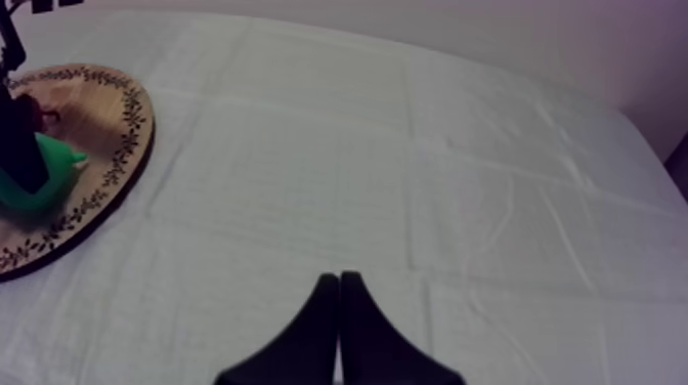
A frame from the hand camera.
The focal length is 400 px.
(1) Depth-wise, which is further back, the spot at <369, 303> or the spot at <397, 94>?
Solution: The spot at <397, 94> is further.
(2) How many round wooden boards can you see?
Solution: Just one.
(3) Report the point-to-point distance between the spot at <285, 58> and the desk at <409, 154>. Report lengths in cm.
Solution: About 22 centimeters, straight-line.
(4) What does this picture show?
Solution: It shows a table with a pale, creased covering, with a round wooden board carrying a green object at the left and dark gripper fingers at the bottom.
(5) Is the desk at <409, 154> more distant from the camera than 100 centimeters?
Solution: nope
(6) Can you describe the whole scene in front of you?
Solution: A large surface covered by a whitish, creased sheet fills most of the view and is mostly empty. At the left edge is a round wooden board with a dark leafy pattern around its rim, holding something green and something reddish, partly hidden by a dark object. Two dark, tapered gripper fingers meet near the bottom of the view.
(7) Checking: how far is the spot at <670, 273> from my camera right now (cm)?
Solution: Maybe 40 centimeters.
